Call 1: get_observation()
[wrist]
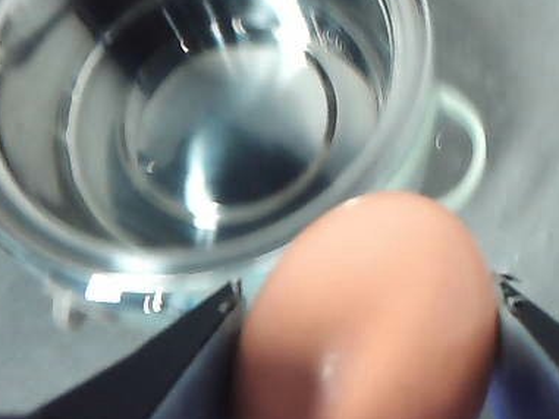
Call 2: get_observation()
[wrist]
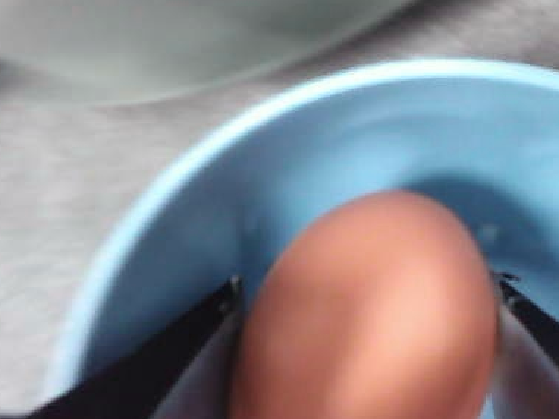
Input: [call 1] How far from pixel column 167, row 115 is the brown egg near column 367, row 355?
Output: Roughly 36.4 centimeters
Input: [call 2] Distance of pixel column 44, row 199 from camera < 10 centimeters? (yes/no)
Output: No
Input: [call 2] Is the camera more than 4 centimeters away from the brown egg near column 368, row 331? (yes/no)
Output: Yes
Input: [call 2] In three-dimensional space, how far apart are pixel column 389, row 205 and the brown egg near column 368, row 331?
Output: Roughly 2.4 centimeters
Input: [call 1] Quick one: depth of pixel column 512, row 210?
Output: Roughly 40.7 centimeters
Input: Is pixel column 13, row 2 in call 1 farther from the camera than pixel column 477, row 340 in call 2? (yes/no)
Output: Yes
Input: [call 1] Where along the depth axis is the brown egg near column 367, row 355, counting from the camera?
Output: Roughly 9.7 centimeters
